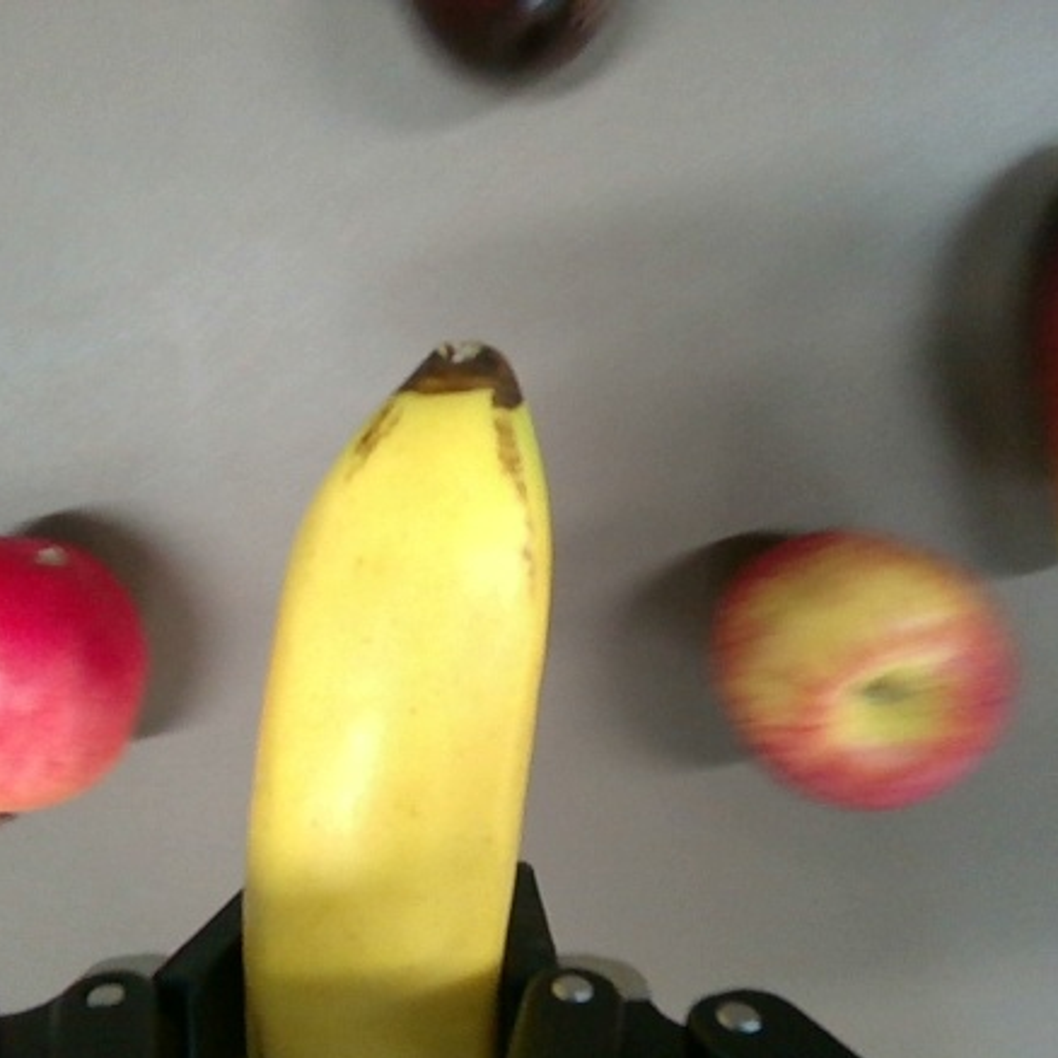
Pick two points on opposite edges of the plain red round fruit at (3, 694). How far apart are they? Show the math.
Physical size ~ 7.8 cm
Edges: (3, 537), (3, 817)
Apparent size = 817 - 537 = 280 px
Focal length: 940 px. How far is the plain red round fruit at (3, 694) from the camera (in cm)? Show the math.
Depth = focal length * physical size / apparent size = 940 * 7.8 / 280 = 26.2 cm
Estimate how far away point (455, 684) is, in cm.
12.3
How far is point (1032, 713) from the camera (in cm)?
30.9
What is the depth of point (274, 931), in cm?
13.0
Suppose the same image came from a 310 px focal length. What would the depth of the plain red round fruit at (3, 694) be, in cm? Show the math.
Depth = focal length * physical size / apparent size = 310 * 7.8 / 280 = 8.6 cm
